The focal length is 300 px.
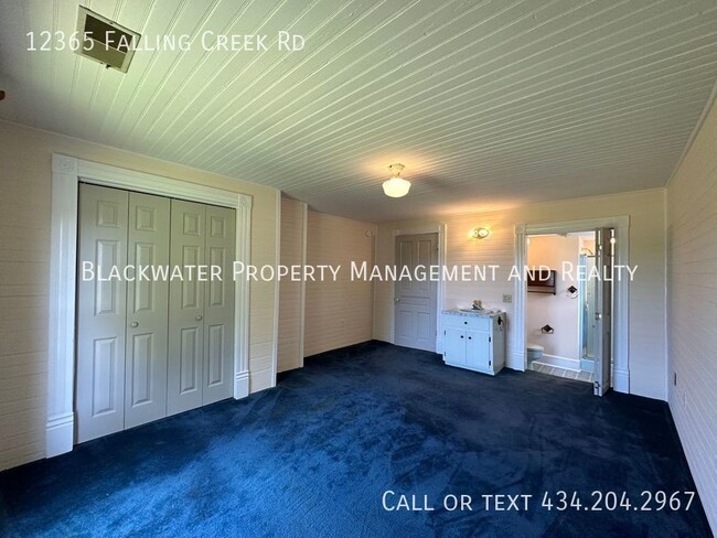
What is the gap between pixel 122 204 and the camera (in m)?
2.64

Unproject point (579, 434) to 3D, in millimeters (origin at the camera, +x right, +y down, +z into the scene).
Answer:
(1966, 1476, 2693)

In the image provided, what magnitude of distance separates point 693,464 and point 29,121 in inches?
206

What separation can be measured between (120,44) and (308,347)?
430 centimetres

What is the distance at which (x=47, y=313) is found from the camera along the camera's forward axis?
2.28 meters

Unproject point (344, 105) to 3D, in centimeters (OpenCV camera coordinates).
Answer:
(-8, -101, 187)

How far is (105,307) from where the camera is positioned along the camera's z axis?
257cm

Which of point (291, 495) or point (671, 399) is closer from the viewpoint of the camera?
point (291, 495)

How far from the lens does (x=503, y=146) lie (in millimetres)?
2391

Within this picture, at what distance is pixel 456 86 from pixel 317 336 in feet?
14.0

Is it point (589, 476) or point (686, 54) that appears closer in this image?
point (686, 54)

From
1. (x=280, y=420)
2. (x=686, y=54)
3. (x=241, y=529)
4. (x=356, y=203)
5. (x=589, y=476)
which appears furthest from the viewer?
(x=356, y=203)

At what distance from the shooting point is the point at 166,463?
7.34ft

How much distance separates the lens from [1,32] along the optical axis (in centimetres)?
133

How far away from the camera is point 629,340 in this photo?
356cm

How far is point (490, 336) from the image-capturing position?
13.9 ft

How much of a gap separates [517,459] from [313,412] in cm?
183

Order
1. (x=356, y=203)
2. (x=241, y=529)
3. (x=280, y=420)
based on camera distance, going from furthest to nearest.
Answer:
(x=356, y=203)
(x=280, y=420)
(x=241, y=529)

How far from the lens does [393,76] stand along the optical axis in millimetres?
1581

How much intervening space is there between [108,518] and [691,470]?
382cm

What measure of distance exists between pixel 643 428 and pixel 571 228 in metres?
2.34

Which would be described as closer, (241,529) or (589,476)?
(241,529)

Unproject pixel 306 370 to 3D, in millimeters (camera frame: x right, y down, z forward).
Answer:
(-750, 1461, 4336)
